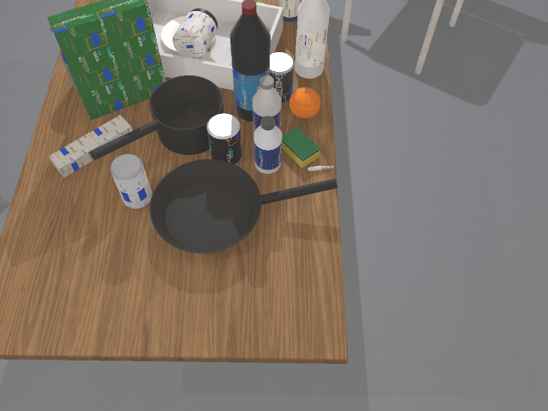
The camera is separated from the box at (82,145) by 125 cm.
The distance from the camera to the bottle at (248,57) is 116 cm.
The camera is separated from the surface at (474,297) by 183 cm.
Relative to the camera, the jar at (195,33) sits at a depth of 132 cm.
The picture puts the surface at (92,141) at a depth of 126 cm.
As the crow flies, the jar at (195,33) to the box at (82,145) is 39 cm.
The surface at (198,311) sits 107 cm from the camera.
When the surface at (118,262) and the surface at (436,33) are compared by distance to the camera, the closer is the surface at (118,262).
